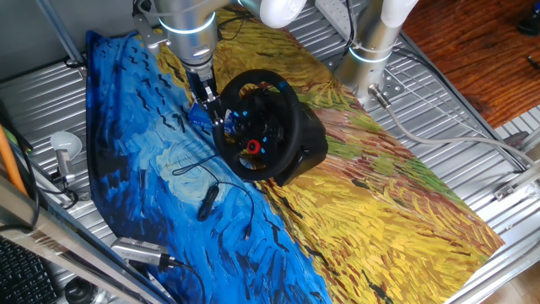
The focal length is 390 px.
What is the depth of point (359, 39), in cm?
103.2
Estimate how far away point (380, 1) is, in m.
0.897
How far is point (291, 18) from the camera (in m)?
0.650
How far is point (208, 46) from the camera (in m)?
0.726
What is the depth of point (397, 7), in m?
0.891
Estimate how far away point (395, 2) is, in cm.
87.6
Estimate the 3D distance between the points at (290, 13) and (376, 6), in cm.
37.5
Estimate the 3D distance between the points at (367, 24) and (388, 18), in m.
0.065
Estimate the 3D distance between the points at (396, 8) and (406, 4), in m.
0.026
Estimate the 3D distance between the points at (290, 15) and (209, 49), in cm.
17.7
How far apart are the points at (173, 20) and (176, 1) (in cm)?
4.4
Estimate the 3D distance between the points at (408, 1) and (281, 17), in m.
0.422
